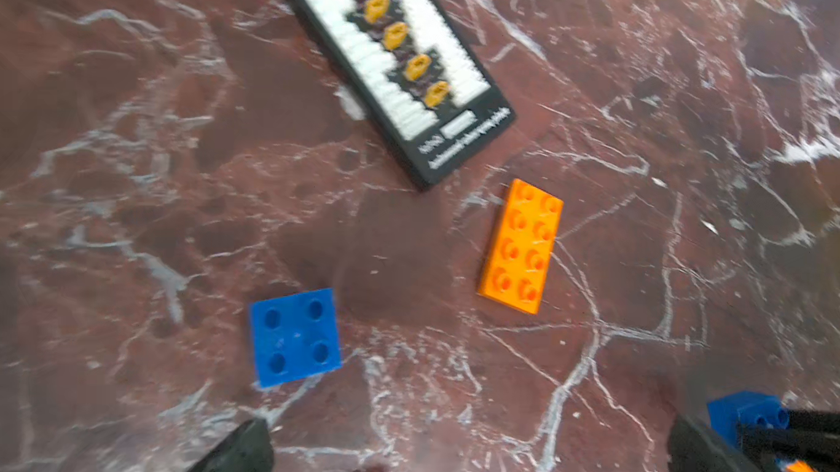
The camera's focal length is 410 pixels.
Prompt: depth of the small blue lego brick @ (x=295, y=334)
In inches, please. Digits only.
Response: 6.6

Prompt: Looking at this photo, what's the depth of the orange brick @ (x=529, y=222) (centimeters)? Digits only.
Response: 23.0

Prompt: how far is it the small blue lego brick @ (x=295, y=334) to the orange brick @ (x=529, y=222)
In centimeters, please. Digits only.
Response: 12.8

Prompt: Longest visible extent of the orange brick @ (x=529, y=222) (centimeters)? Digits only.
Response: 6.3

